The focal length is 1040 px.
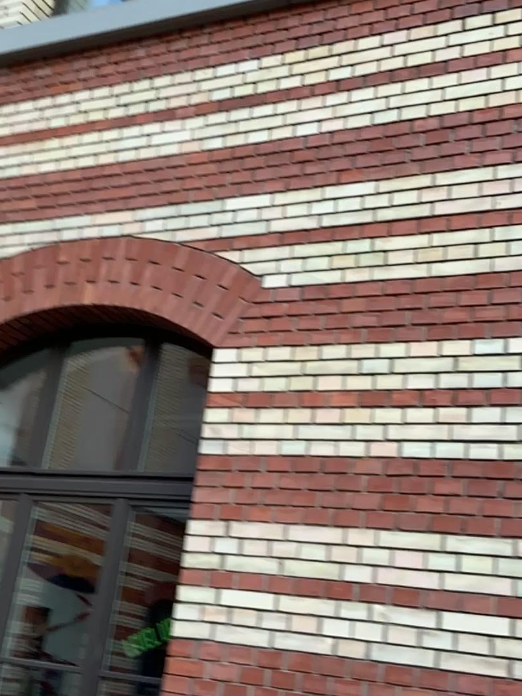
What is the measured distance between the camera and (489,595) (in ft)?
12.4

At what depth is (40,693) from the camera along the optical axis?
474 cm

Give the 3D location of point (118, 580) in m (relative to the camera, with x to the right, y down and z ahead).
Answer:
(-0.65, 1.05, 4.71)

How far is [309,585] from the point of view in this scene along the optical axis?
4.05 m

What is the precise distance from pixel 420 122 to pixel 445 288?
0.83 m

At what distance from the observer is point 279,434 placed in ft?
14.3

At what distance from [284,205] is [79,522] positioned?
1.79 metres

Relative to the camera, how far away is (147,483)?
189 inches

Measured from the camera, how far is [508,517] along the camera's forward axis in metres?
3.85

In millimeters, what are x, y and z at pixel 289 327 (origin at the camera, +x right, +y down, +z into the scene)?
(122, -90, 4510)

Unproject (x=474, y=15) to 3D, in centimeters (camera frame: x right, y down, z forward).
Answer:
(96, -150, 467)

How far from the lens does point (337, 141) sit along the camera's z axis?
4776mm

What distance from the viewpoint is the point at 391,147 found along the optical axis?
4625mm

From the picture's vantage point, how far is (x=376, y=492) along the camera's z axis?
4076 mm
